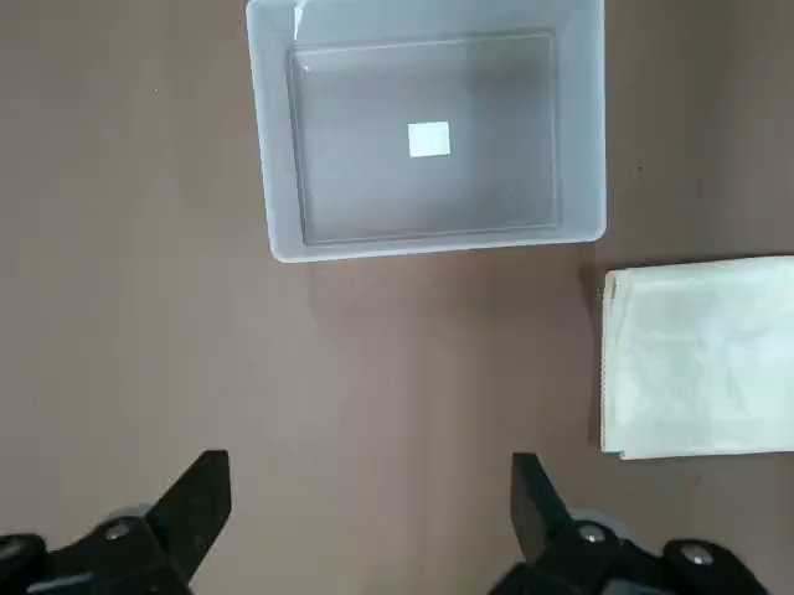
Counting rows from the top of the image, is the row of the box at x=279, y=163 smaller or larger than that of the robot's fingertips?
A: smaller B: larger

A

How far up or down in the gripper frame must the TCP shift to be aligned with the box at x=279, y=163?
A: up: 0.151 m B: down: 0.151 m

A

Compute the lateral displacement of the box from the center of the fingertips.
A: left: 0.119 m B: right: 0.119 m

A

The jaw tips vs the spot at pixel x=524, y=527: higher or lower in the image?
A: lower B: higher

B

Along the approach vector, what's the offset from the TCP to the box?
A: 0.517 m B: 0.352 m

B

